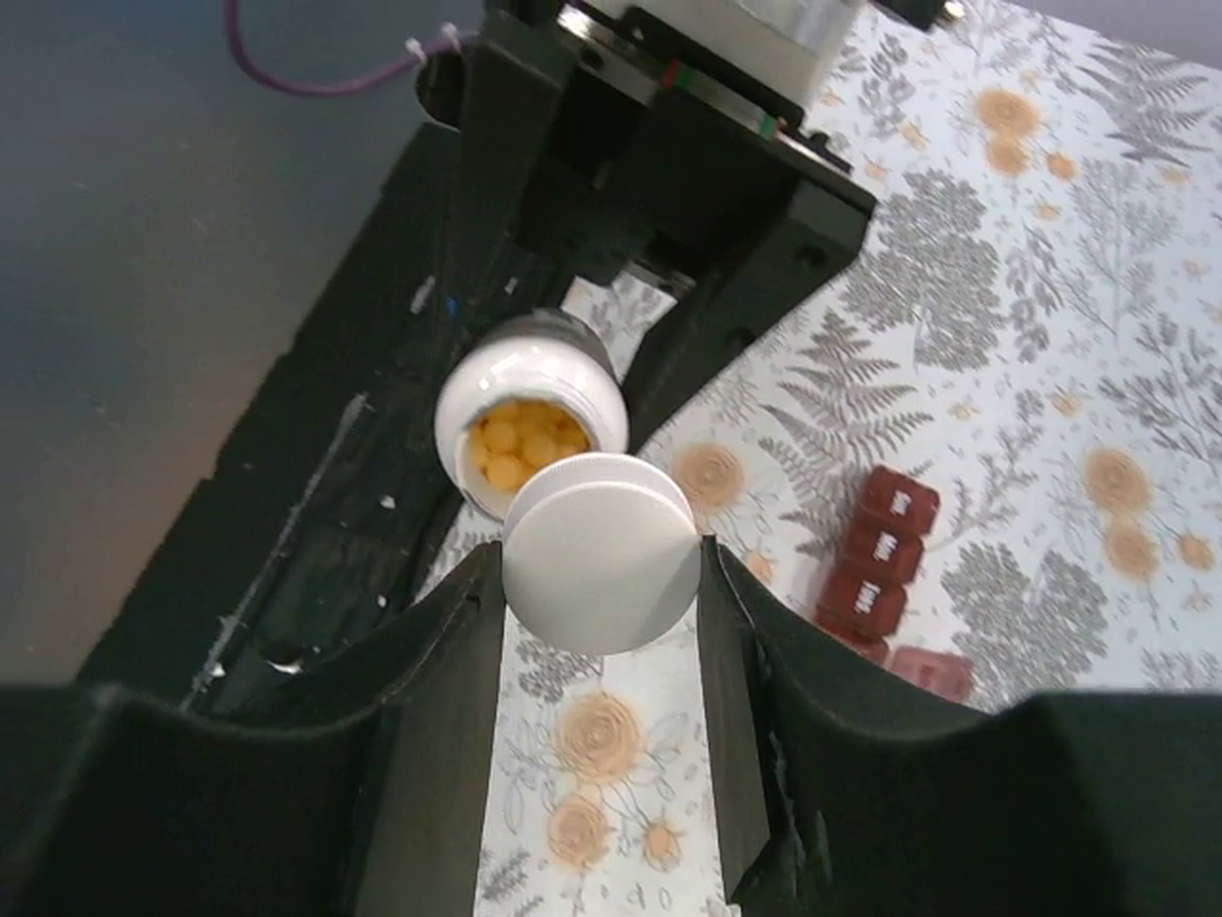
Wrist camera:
the round pale pill at pixel x=506, y=472 to the white bottle cap at pixel x=600, y=535 straight line (m) = 0.050
camera proximity the round pale pill at pixel x=506, y=472 vs the white bottle cap at pixel x=600, y=535 = white bottle cap
true width of the white bottle cap at pixel x=600, y=535 (m) = 0.037
